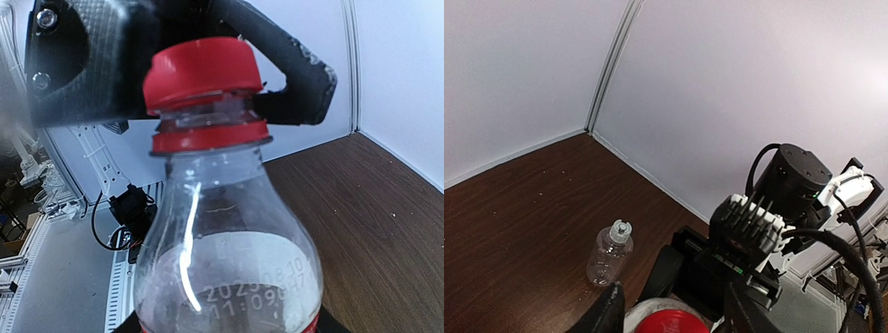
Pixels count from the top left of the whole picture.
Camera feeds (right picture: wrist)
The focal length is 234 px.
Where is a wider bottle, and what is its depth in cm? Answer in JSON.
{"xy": [609, 255], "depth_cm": 37.0}
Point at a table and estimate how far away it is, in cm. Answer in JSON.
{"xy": [513, 228], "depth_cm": 43.4}
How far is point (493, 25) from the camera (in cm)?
32.4
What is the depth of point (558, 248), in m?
0.461
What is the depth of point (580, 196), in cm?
60.8
